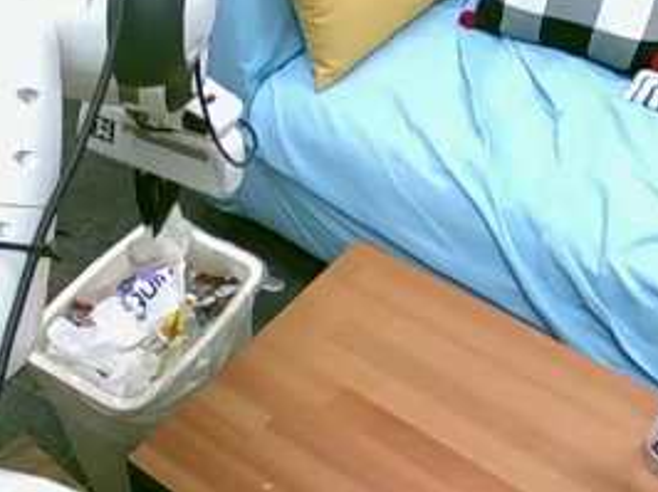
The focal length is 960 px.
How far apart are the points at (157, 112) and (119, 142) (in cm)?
18.0
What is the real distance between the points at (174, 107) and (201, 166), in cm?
15.0
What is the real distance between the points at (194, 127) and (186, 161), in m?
0.059
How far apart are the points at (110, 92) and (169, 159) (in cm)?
17.8
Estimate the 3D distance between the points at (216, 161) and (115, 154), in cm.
14.0
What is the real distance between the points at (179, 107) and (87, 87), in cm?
8.9
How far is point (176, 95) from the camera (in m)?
0.926
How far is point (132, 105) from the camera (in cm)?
93.7
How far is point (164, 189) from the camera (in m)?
1.134
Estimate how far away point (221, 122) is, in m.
1.043
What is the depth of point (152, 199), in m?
1.151
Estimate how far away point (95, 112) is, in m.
1.104
